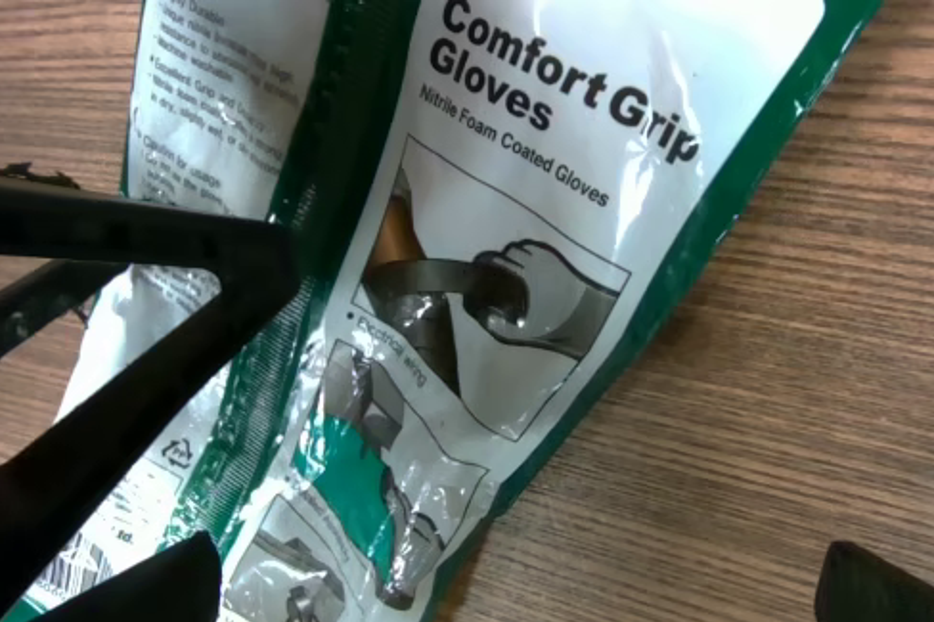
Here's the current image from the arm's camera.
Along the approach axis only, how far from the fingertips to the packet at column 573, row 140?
3.5 centimetres
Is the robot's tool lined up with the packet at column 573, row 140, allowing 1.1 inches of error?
no
